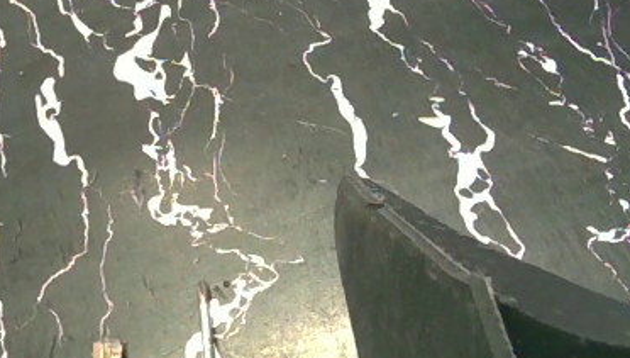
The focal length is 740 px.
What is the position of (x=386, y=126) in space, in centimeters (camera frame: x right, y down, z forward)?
(3.2, -2.5, 35.7)

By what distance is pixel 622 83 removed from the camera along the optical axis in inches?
14.15

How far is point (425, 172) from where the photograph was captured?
13.74 inches

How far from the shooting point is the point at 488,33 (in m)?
0.37

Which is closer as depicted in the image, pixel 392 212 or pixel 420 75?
pixel 392 212

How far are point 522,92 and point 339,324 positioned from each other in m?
0.14

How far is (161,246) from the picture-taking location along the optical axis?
13.44 inches

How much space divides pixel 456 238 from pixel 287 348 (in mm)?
224

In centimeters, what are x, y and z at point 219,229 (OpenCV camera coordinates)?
(-4.5, 2.4, 34.3)

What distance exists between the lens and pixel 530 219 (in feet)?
1.12

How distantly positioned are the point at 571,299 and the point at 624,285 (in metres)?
0.26

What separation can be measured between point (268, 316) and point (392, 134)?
0.10m

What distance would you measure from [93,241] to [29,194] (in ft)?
0.15

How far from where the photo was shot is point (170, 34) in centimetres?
38.0

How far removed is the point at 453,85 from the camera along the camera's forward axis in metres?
0.36

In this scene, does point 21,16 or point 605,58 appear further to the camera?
point 21,16

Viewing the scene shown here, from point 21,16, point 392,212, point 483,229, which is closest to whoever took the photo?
point 392,212

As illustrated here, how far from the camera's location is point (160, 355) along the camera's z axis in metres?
0.33

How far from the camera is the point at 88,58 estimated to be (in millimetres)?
377

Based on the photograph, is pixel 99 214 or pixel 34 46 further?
pixel 34 46

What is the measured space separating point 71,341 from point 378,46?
20.3 cm

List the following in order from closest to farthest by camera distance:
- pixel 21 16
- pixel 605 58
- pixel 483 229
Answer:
pixel 483 229 < pixel 605 58 < pixel 21 16

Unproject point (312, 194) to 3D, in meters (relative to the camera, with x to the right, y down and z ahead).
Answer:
(-0.003, 0.007, 0.348)
